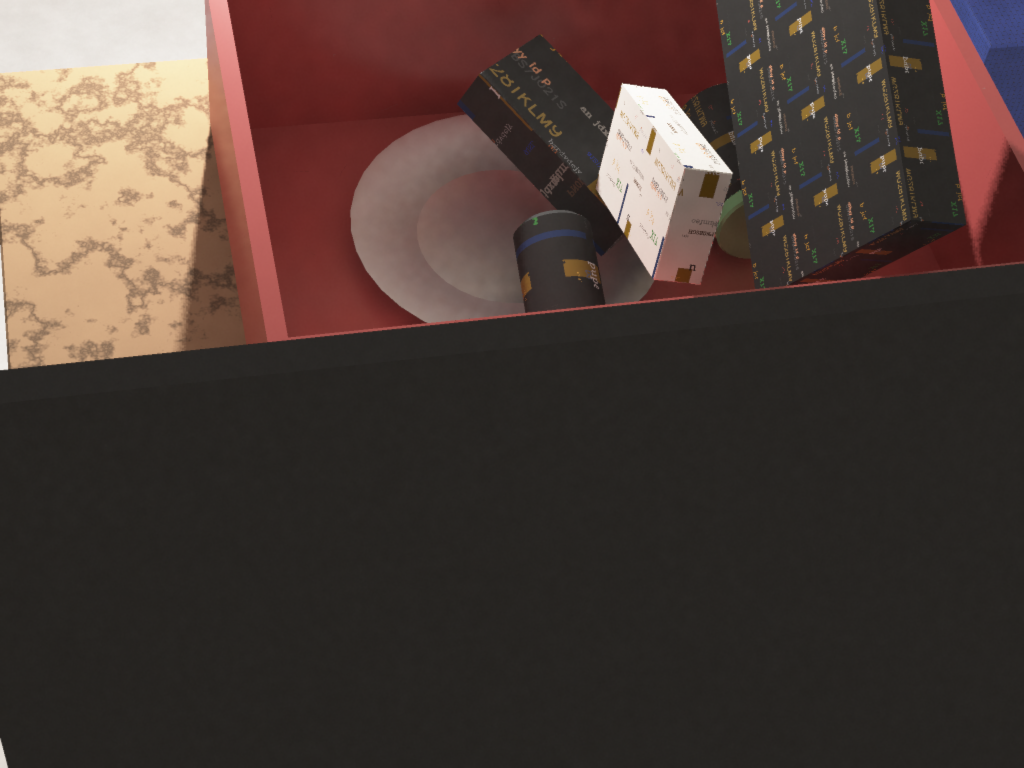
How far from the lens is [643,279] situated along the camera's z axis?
150.3cm

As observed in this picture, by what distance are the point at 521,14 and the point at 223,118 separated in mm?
286

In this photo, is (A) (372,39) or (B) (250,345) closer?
(B) (250,345)

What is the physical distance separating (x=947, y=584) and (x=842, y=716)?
0.174m

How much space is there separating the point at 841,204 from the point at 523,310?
27.6 centimetres

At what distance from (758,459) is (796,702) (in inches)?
12.77

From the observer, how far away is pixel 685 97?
5.474ft

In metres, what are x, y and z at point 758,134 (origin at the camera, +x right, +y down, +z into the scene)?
(0.193, -0.195, 1.449)

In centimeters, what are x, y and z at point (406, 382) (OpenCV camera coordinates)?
(-5.2, -0.1, 91.8)

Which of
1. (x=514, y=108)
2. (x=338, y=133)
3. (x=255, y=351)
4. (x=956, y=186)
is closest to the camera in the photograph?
(x=255, y=351)

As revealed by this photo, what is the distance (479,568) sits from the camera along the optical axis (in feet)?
3.516

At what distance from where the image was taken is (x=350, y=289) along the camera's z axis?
149.0 cm

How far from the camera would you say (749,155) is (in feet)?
4.788

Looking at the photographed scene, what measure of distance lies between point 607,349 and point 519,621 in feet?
0.853

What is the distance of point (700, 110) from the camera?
154.9cm

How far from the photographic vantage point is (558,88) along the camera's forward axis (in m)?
1.505

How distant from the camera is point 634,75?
1639mm

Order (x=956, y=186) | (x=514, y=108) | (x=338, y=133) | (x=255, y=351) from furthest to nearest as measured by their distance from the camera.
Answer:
(x=338, y=133) → (x=514, y=108) → (x=956, y=186) → (x=255, y=351)

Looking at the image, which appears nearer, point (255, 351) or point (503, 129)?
point (255, 351)

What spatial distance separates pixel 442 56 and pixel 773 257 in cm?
34.9

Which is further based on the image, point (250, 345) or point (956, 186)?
point (956, 186)

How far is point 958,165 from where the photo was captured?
1.511 m

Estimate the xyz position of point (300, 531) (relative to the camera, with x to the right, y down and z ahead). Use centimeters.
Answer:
(-11.5, 8.0, 100.2)
